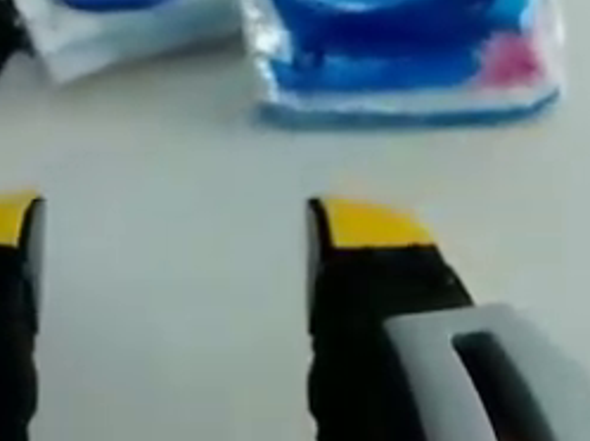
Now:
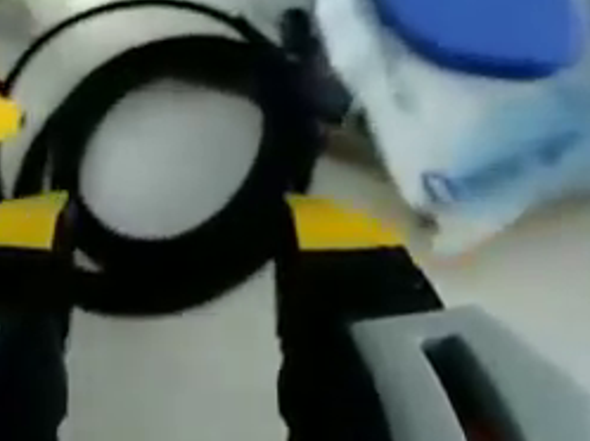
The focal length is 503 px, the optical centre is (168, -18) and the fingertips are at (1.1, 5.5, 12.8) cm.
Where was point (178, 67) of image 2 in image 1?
out of view
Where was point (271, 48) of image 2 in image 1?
out of view
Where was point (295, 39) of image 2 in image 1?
[4, 0]
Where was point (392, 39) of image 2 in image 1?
[58, 0]
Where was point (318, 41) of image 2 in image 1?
[15, 0]
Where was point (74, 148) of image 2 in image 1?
out of view
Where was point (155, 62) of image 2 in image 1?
out of view
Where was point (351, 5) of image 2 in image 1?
out of view
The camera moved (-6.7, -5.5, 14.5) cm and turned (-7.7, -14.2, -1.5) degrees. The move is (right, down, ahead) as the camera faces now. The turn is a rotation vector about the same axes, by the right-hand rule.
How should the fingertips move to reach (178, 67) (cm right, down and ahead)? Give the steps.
Same point in image 1: out of view, so can't triangulate
Depth ≈ 18.8 cm
Right of the camera = (x - centre x) · depth / focal length = (178 - 168) · 18.8 / 503 = 0.4 cm
Down from the camera = (y - centre y) · depth / focal length = (67 - (-18)) · 18.8 / 503 = 3.2 cm
Offset = (right, down, depth) - fingertips = (0.4, 3.2, 18.8) - (1.1, 5.5, 12.8) = (-0.7, -2.3, 6.0) cm
Between the fingers? no
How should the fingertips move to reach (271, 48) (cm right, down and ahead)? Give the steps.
Same point in image 1: out of view, so can't triangulate
Depth ≈ 17.0 cm
Right of the camera = (x - centre x) · depth / focal length = (271 - 168) · 17.0 / 503 = 3.5 cm
Down from the camera = (y - centre y) · depth / focal length = (48 - (-18)) · 17.0 / 503 = 2.2 cm
Offset = (right, down, depth) - fingertips = (3.5, 2.2, 17.0) - (1.1, 5.5, 12.8) = (2.4, -3.3, 4.2) cm
Between the fingers? no
